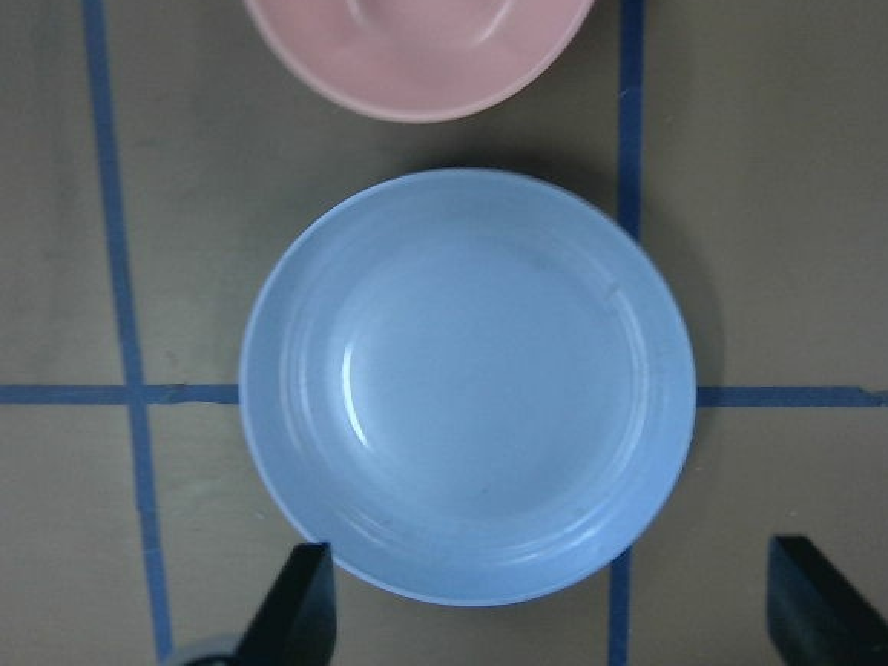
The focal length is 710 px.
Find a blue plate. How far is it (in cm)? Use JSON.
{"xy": [468, 375], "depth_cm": 33.4}
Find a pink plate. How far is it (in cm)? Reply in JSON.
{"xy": [410, 25], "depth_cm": 30.4}
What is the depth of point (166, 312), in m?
0.344
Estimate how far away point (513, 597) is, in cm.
33.3
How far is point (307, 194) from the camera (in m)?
0.328
